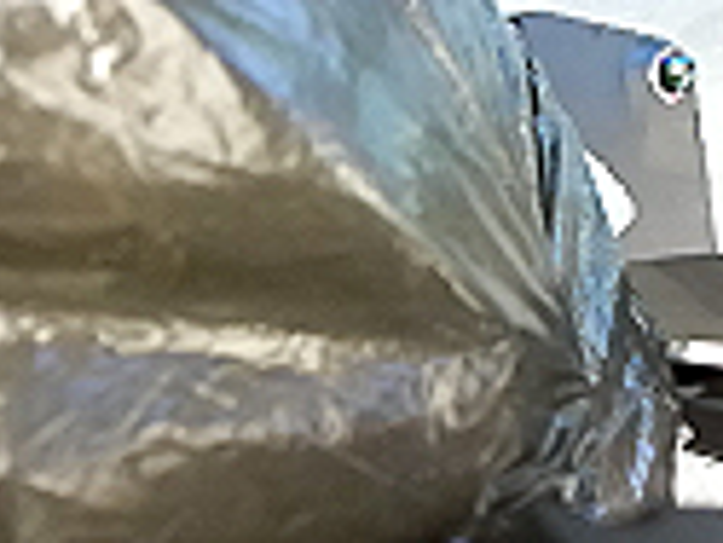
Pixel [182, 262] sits 100 mm from the camera.
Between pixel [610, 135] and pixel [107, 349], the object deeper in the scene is pixel [610, 135].
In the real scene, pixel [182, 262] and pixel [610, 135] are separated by 542 mm, point to point.
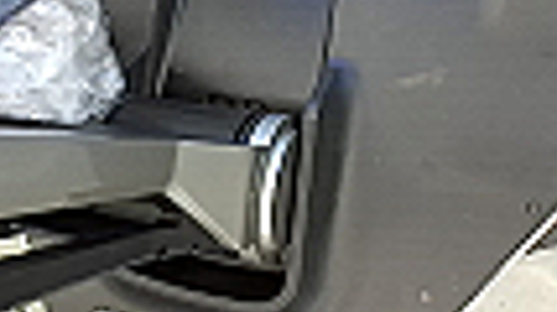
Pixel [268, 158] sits 336 mm from the camera.
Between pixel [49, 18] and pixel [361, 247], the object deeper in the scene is pixel [361, 247].
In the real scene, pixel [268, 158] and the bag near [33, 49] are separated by 169 mm, point to point.
